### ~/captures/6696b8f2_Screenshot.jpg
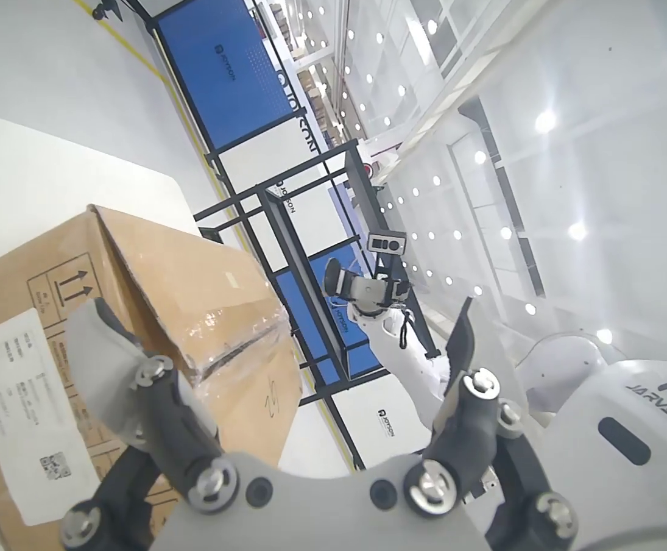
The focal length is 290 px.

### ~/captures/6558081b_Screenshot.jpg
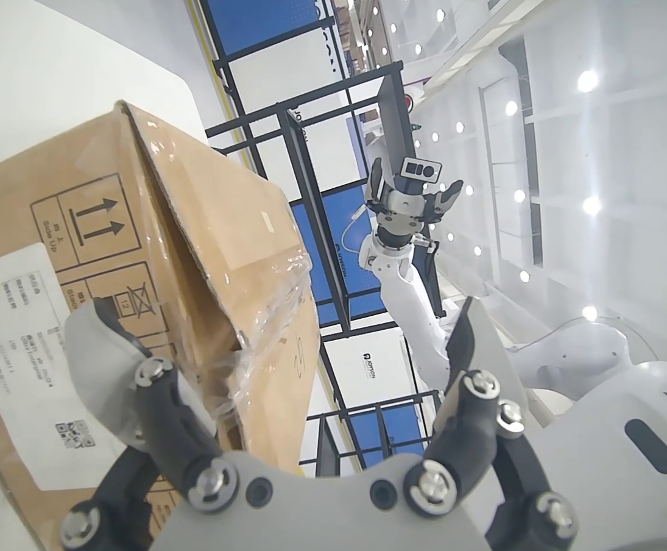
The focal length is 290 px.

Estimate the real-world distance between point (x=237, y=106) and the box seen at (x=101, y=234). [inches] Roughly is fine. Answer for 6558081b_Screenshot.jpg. The estimated distance from the box seen at (x=101, y=234) to point (x=237, y=106) is 123 in.
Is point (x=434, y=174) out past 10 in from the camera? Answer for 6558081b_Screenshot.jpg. Yes
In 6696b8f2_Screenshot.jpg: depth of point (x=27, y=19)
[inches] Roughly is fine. Point (x=27, y=19) sits 44 in from the camera.
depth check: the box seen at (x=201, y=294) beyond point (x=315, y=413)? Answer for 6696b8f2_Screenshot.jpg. No
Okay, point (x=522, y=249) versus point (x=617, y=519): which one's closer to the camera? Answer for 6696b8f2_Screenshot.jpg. Of point (x=522, y=249) and point (x=617, y=519), the camera is closer to point (x=617, y=519).
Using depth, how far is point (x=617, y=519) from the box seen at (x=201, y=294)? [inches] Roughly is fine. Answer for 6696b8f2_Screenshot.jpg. The Euclidean distance from point (x=617, y=519) to the box seen at (x=201, y=294) measures 17 in.
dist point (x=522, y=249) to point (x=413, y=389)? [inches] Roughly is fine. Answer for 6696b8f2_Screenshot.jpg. The estimated distance from point (x=413, y=389) to point (x=522, y=249) is 198 in.
